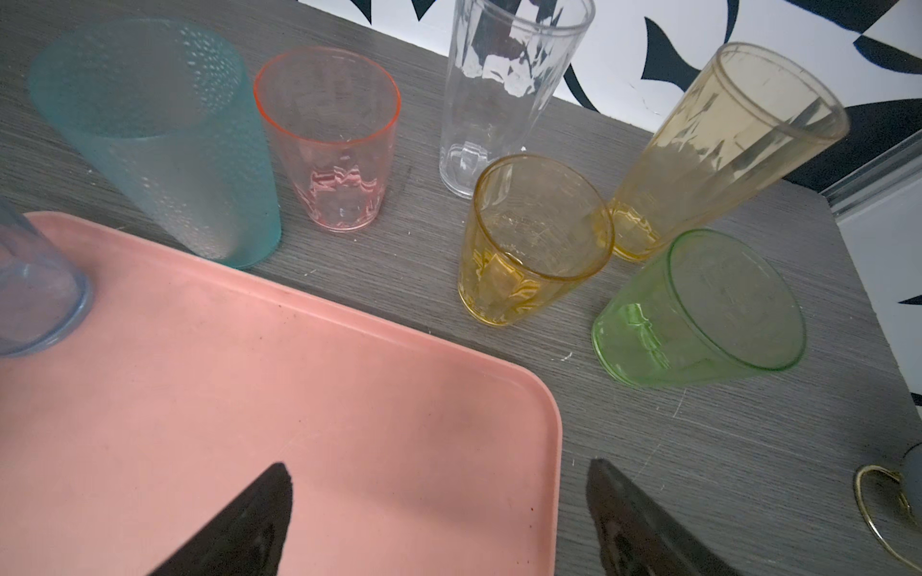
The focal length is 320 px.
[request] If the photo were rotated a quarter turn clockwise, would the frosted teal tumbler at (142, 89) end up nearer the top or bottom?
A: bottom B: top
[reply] B
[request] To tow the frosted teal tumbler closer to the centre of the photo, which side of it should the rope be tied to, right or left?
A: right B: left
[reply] A
